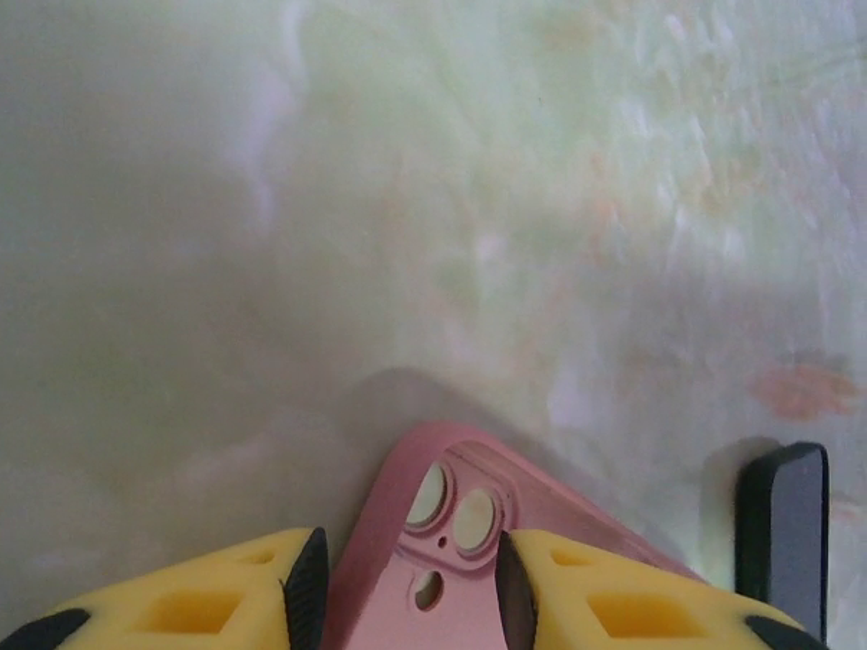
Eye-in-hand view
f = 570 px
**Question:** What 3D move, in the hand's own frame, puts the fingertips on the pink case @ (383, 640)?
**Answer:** left 0.006m; down 0.029m; back 0.003m

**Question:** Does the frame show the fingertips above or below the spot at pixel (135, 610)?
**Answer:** above

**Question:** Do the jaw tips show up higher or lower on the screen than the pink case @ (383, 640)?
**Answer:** higher

